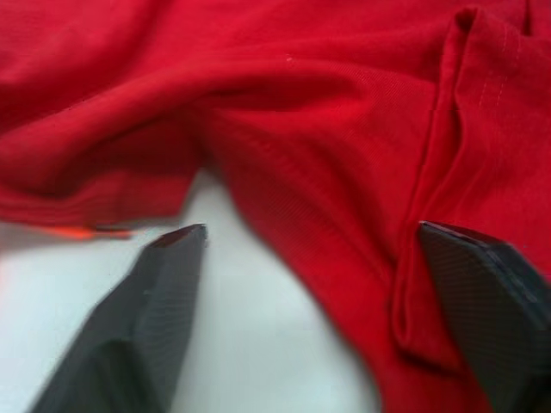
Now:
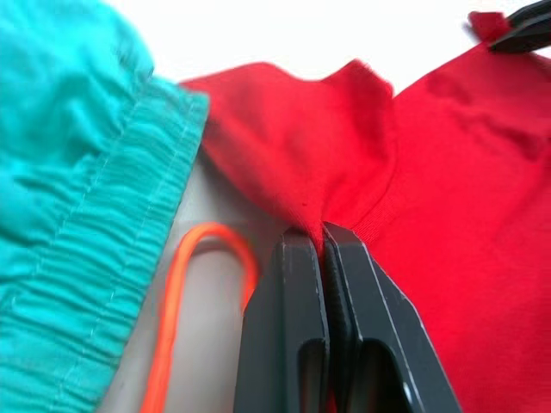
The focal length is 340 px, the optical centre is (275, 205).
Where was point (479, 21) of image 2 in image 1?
out of view
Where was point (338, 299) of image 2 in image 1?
on the gripper
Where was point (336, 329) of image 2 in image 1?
on the gripper
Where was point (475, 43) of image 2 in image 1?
out of view
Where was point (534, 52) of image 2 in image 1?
out of view
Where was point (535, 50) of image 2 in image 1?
out of view
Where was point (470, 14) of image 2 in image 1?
out of view
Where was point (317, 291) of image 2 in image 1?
on the gripper
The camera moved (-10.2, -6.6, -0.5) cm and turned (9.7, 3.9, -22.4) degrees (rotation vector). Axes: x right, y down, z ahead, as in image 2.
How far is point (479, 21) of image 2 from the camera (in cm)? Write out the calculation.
Match in image 1: out of view, so can't triangulate
Depth ≈ 26.0 cm
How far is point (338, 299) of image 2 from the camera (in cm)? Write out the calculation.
Match in image 1: it moves with the camera, so can't triangulate
Depth ≈ 6.2 cm
